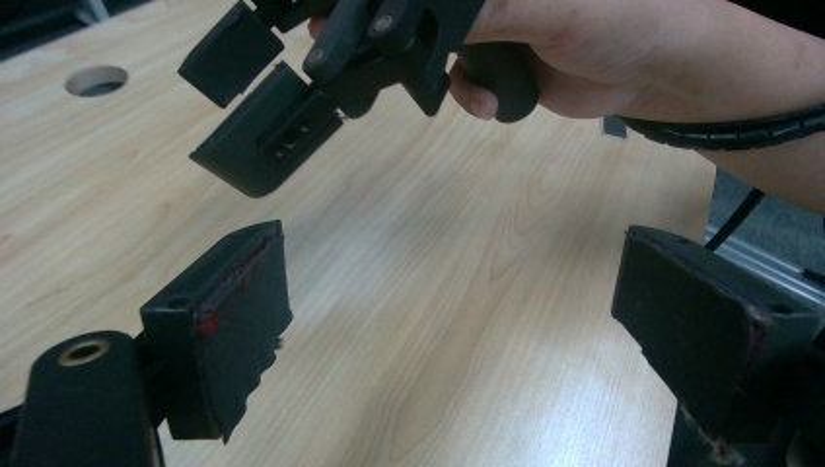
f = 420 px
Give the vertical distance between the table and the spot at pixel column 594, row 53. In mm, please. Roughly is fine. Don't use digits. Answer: One hundred sixty millimetres.
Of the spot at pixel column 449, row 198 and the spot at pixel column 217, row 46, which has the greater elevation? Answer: The spot at pixel column 217, row 46.
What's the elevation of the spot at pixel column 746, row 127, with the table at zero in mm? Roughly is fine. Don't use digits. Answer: One hundred twenty-nine millimetres.
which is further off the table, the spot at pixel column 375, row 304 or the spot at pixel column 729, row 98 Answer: The spot at pixel column 729, row 98.
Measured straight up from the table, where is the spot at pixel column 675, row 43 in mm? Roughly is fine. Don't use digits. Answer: One hundred sixty-four millimetres.
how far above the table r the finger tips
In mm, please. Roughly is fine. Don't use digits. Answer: One hundred forty-six millimetres.
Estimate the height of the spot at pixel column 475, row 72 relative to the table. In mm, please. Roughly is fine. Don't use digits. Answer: One hundred thirty-five millimetres.
